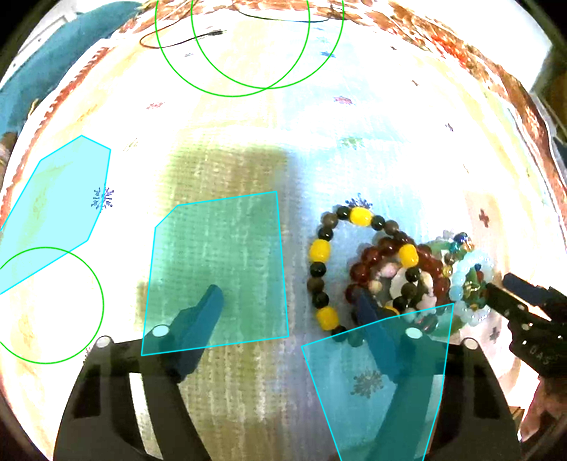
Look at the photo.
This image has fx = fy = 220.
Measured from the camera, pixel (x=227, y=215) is 0.13 m away.
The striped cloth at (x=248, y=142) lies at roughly 0.15 m from the camera.
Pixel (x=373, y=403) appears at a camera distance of 0.10 m.
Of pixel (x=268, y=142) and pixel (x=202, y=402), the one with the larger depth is pixel (x=268, y=142).
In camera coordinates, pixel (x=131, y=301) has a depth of 0.10 m.
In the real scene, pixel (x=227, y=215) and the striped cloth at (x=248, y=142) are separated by 0.06 m, point to point.
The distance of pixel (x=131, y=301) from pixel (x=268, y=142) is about 0.14 m.
